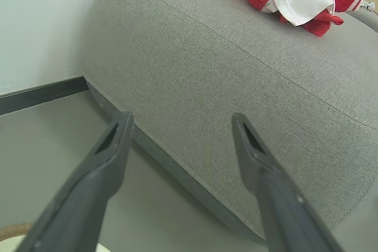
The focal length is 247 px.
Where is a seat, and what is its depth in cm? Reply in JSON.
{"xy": [260, 71], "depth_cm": 32.1}
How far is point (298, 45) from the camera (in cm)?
35.4
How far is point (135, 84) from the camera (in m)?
0.425
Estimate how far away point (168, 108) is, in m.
0.399
